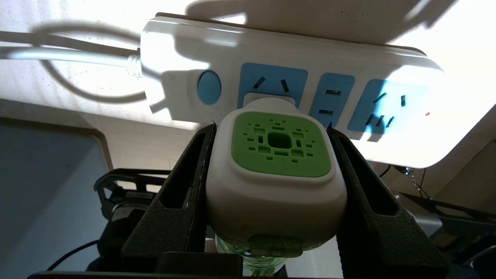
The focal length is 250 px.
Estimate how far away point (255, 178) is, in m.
0.077
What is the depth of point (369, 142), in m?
0.165
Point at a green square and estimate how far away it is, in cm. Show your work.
Pixel: (279, 147)
Endpoints: (232, 139), (327, 150)
Apparent span = √((327 − 232)² + (150 − 139)²) = 96 px
True span ≈ 3.4 cm
Distance from the camera = focal length × true span ÷ apparent span = 250 × 3.4 ÷ 96 = 8.9 cm
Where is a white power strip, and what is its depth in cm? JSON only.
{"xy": [369, 88], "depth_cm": 13.9}
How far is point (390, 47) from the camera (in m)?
0.144
